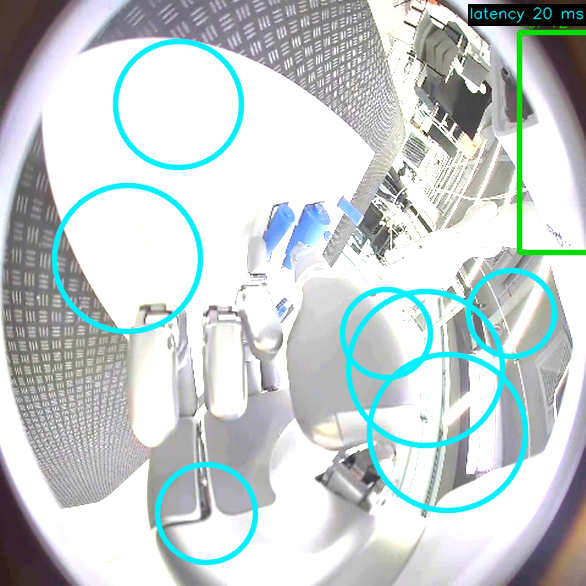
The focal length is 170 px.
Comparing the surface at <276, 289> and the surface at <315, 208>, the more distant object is the surface at <276, 289>.
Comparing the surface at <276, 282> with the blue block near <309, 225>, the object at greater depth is the surface at <276, 282>.
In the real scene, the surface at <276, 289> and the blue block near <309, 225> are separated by 150 millimeters, point to point.
